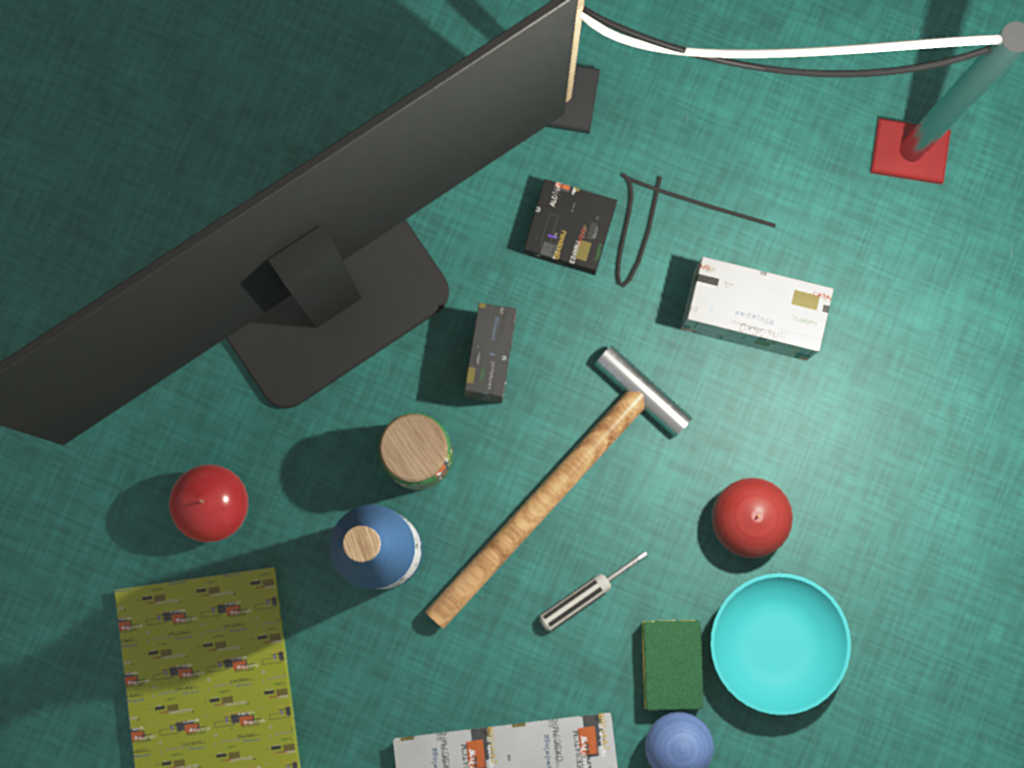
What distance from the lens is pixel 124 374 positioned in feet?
5.306

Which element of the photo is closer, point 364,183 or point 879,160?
point 364,183

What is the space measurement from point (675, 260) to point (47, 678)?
76.2cm

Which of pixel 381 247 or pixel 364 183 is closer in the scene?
pixel 364 183

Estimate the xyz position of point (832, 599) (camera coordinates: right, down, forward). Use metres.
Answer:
(0.316, 0.212, 1.764)

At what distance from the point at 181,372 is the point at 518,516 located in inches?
14.75

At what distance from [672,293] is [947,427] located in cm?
31.1

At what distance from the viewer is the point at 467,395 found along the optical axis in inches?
70.80

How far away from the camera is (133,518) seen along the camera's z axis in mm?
1809

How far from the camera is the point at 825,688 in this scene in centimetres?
176.2

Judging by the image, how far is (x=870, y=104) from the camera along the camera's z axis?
1.860 metres

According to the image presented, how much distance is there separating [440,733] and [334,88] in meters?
0.669

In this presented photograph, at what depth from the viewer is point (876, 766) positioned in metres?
1.783

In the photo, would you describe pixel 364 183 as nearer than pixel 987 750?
Yes

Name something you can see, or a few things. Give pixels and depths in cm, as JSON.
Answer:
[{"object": "hammer", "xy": [565, 477], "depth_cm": 178.9}, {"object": "box", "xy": [570, 227], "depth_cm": 181.4}]

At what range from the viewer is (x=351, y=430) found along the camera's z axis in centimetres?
182.0

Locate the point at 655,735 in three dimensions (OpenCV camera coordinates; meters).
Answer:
(0.139, 0.341, 1.735)

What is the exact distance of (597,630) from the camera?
5.898 feet
